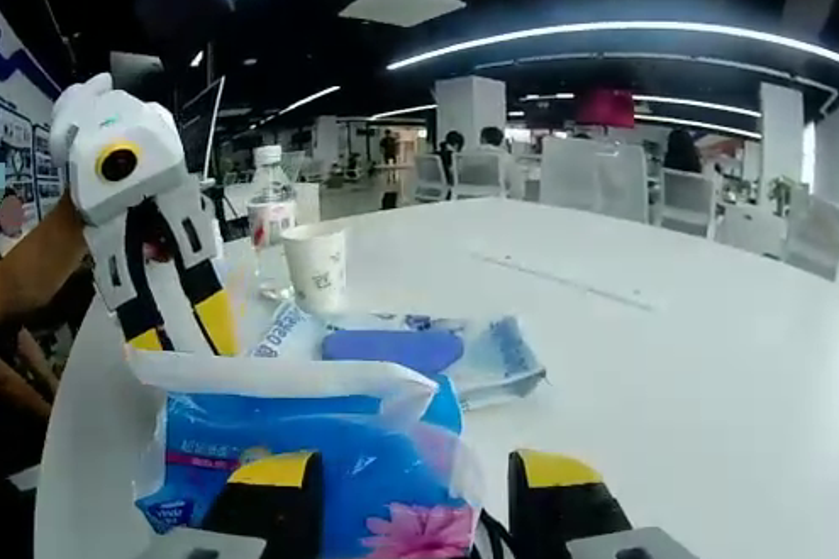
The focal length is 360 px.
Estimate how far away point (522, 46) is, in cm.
351.1
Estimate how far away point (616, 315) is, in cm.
33.2
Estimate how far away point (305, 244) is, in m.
0.329
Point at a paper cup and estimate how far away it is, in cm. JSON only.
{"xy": [319, 268], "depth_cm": 34.1}
